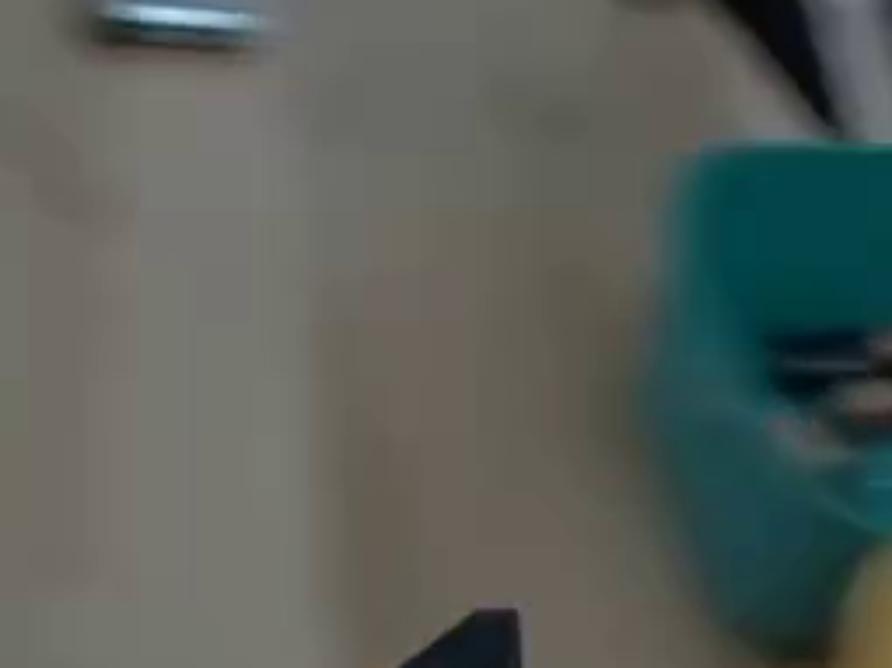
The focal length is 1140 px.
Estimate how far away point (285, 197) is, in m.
0.289
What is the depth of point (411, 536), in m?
0.236
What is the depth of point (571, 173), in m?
0.324
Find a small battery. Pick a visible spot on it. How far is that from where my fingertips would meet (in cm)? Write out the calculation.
Where the fingertips would meet: at (709, 647), depth ~ 10.9 cm
Small battery: at (134, 22), depth ~ 30.9 cm
Forward = object depth - fingertip depth = 30.9 - 10.9 = 20.0 cm
Right of the fingertips ~ -13.7 cm
Down from the fingertips ~ -13.6 cm
Straight-line distance = sqrt(forward**2 + right**2 + down**2) = sqrt(20.0**2 + (-13.7)**2 + (-13.6)**2) = 27.8 cm
